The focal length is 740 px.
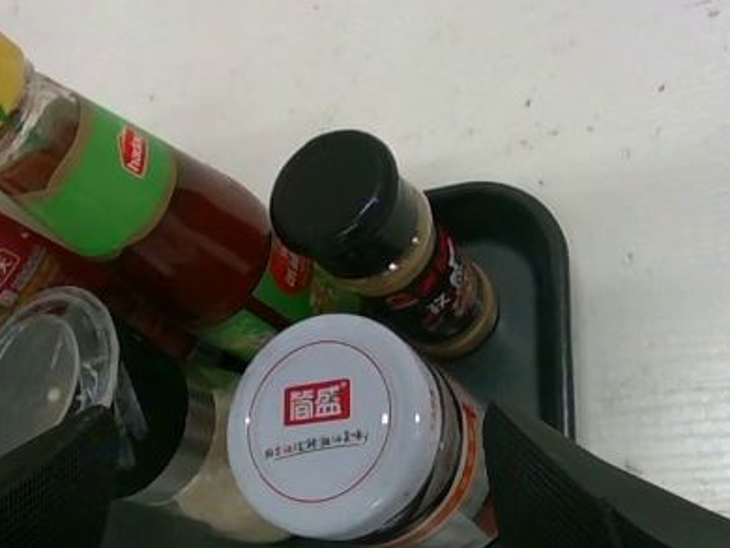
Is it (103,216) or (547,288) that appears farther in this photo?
(547,288)

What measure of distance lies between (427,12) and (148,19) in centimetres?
20.6

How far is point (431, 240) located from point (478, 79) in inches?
5.33

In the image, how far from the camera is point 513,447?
0.12m

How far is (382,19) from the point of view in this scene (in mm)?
383

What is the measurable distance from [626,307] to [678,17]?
12.5cm

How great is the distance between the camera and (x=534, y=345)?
0.917 ft

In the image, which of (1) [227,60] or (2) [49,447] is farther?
(1) [227,60]

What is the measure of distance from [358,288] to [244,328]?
4.4cm

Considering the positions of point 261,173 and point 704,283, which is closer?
point 704,283

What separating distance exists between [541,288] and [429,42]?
14.8cm

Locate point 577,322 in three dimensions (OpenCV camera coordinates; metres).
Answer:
(0.078, 0.018, 0.276)

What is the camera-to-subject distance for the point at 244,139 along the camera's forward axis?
1.296 ft

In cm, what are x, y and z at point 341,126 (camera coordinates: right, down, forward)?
(-1.2, -7.2, 36.7)

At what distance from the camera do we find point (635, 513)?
0.286 ft

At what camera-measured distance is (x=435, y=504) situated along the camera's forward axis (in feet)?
0.65

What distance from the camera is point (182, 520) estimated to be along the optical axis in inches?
12.48

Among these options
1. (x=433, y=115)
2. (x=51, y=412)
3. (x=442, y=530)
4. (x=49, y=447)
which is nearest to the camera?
(x=49, y=447)

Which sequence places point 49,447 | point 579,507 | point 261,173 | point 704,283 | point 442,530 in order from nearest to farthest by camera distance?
point 579,507
point 49,447
point 442,530
point 704,283
point 261,173

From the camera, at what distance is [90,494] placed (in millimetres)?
126

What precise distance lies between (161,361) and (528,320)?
0.465ft

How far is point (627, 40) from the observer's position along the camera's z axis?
0.32 meters

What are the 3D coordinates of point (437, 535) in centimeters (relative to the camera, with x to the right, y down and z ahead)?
(2.1, 7.8, 21.6)
